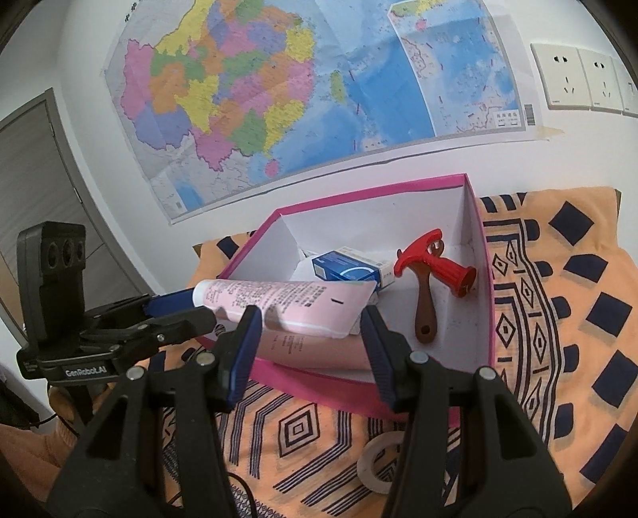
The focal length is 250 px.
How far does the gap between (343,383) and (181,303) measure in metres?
0.150

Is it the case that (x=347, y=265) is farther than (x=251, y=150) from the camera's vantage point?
No

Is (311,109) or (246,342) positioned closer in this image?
(246,342)

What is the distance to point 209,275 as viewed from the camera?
571mm

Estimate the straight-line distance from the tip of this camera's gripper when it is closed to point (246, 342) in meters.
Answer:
0.048

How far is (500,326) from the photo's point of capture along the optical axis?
188 millimetres

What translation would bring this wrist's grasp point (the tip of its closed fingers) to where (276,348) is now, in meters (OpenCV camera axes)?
(-0.039, 0.078, 0.138)

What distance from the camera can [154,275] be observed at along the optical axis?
1238mm

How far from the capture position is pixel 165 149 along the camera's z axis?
52.0 centimetres

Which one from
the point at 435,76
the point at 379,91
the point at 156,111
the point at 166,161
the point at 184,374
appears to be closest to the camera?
the point at 184,374

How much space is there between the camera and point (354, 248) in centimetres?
38.0

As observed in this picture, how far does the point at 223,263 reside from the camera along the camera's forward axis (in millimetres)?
568

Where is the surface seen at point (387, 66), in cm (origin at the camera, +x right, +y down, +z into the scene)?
(9.8, -23.1, 23.3)

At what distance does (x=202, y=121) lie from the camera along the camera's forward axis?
0.414 meters

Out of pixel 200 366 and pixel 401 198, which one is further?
pixel 401 198

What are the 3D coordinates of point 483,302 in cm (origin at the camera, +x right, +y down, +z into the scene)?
(14.0, 4.2, 15.8)

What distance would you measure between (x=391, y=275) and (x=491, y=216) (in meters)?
0.160

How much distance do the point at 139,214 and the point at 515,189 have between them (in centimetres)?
117.0

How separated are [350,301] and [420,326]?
0.464 ft

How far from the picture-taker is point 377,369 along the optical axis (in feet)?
0.272

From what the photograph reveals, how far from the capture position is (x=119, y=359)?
0.294 ft

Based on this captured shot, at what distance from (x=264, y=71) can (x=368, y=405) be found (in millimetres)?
432

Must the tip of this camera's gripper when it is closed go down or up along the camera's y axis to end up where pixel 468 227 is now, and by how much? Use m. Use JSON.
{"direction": "up", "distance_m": 0.066}

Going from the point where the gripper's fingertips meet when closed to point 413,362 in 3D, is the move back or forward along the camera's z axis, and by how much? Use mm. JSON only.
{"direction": "back", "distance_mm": 57}

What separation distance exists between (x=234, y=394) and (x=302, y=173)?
0.374 m

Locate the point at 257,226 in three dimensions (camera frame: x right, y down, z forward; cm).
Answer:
(-11.5, -5.2, 53.7)

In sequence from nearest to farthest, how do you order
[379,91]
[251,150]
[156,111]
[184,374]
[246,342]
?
1. [184,374]
2. [246,342]
3. [379,91]
4. [251,150]
5. [156,111]
